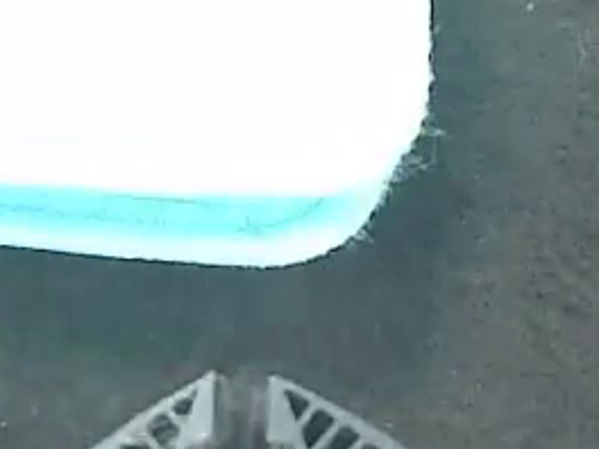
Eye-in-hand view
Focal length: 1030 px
Which is nearer to the camera, would you say: the surface at (482,418) or the surface at (550,157)? surface at (482,418)
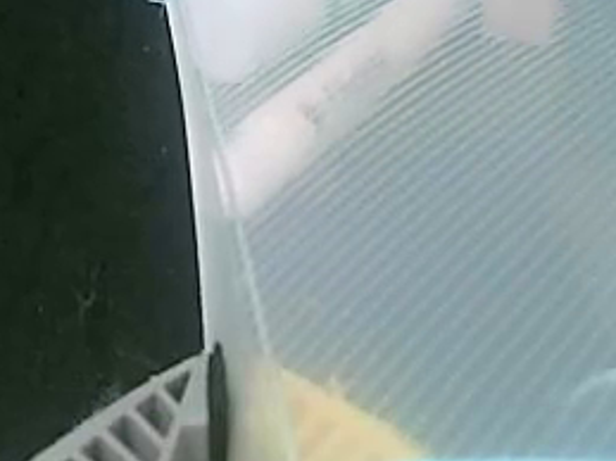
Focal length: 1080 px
Which is nearer to the camera, would you say: the surface at (181,424) or the surface at (148,295)? surface at (181,424)
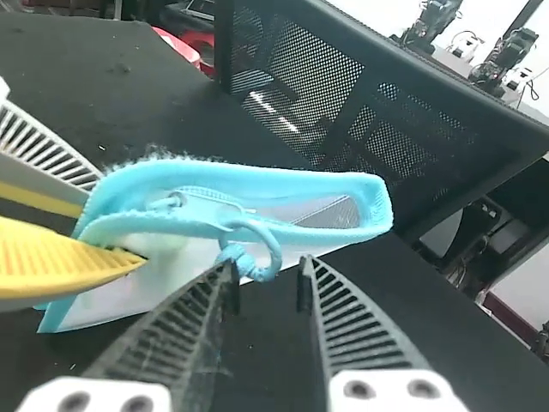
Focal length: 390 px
Which is nearer to the camera, would you say: the surface at (75,246) or the surface at (328,340)? surface at (328,340)
